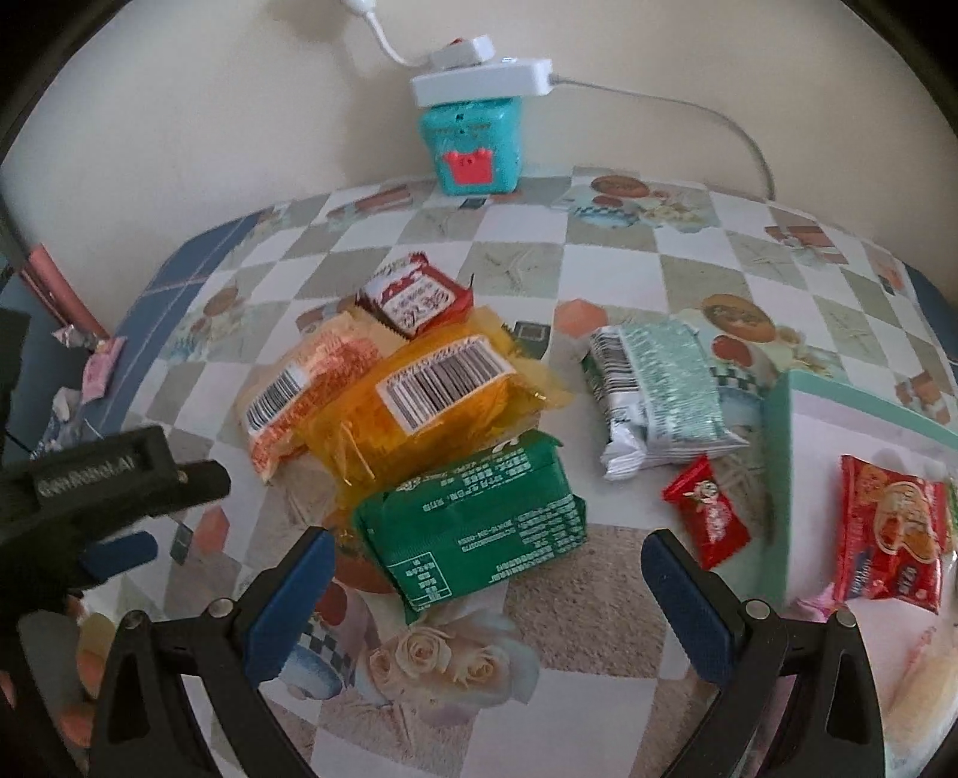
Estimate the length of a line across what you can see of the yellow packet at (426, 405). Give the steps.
Real size: about 9.4 cm
Edges: (323, 462), (522, 353)
Apparent size = sqrt((522 - 323)^2 + (462 - 353)^2) = 227 px
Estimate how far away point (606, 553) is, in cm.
13.4
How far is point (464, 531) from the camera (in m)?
0.117
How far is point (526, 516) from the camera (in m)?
0.117
